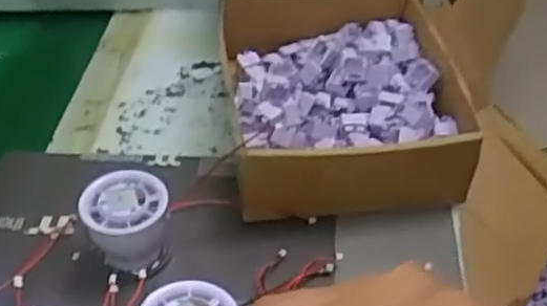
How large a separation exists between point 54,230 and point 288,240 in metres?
0.17

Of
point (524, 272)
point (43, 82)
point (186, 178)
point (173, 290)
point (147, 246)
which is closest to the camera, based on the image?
point (173, 290)

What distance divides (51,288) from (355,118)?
0.27 meters

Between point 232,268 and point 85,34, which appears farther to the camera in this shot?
point 85,34

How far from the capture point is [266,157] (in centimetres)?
47.8

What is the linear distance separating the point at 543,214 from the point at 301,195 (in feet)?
1.86

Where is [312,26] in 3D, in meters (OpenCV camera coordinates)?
(0.036, -0.119, 0.666)

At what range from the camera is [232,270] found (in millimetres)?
500

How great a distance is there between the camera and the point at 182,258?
50.9 centimetres

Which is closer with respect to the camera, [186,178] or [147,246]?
[147,246]

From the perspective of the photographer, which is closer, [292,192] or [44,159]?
[292,192]

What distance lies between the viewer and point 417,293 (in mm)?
234

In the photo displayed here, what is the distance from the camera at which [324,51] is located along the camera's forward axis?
0.62 meters

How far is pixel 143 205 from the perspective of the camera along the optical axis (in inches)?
18.58

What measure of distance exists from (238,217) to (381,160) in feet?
0.38

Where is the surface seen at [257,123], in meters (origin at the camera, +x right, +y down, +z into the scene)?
(-0.013, -0.024, 0.566)

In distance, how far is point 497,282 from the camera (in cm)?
90.1

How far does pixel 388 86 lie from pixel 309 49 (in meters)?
0.09

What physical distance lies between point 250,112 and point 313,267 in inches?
5.77

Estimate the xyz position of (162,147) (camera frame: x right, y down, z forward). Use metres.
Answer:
(-0.094, -0.005, 0.593)

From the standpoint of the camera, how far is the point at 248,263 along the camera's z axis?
0.50 m

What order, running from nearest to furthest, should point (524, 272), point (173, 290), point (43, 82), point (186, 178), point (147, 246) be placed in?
point (173, 290)
point (147, 246)
point (186, 178)
point (43, 82)
point (524, 272)

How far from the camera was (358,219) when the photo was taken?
1.751 feet
